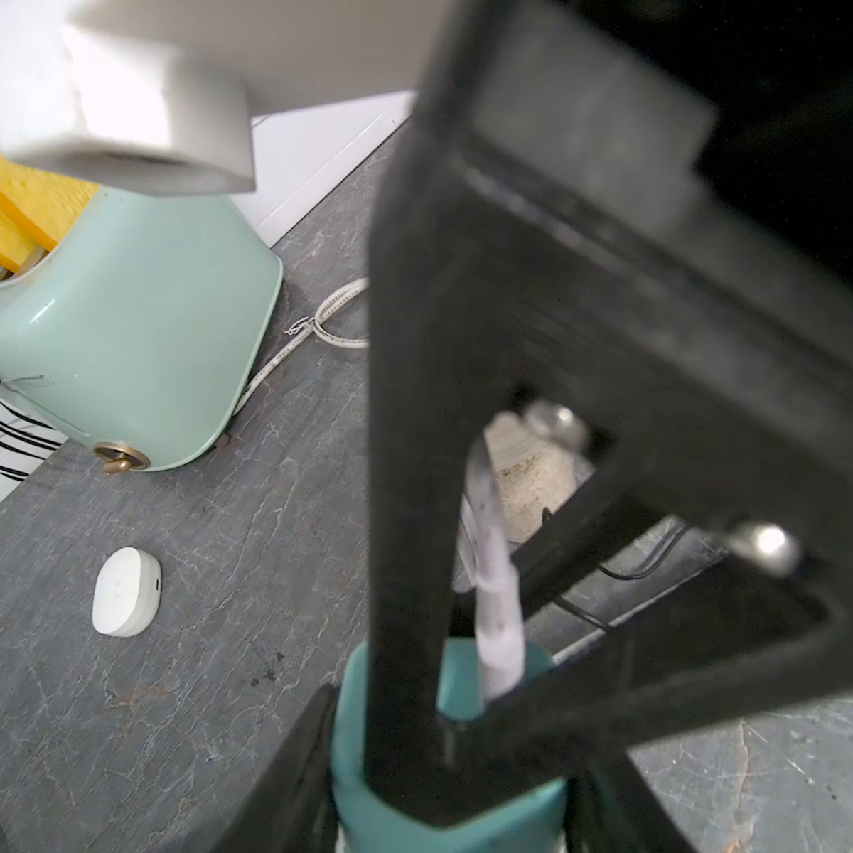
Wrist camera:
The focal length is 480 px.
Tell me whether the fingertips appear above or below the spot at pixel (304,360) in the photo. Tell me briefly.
In the photo, the fingertips are below the spot at pixel (304,360).
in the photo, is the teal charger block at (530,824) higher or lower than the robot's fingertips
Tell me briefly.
In the photo, the teal charger block at (530,824) appears lower than the robot's fingertips.
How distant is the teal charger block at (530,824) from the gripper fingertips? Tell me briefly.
The fingertips are 2.6 centimeters from the teal charger block at (530,824).
